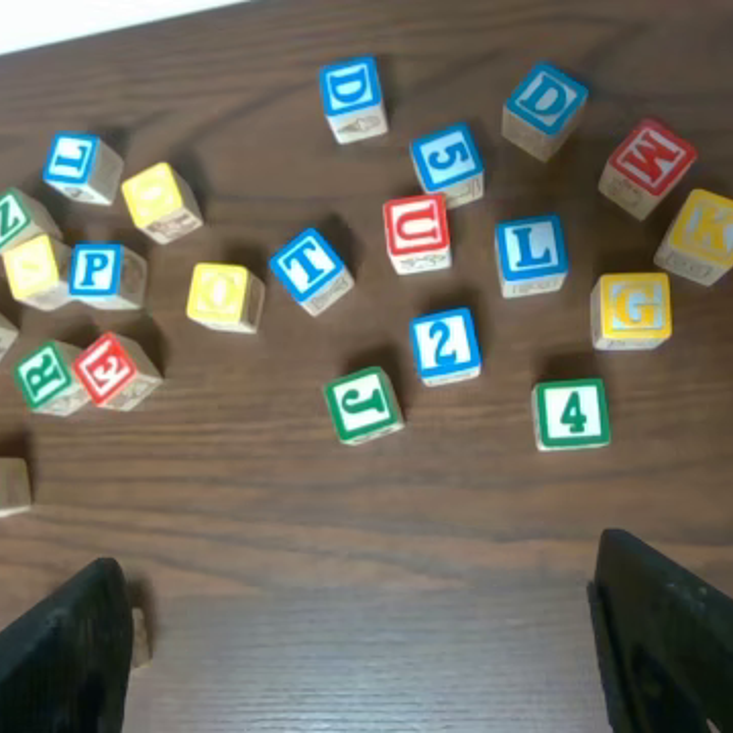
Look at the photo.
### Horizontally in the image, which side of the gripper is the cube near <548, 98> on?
Right.

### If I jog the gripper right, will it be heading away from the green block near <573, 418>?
No.

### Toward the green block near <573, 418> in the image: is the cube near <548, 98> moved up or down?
Down.

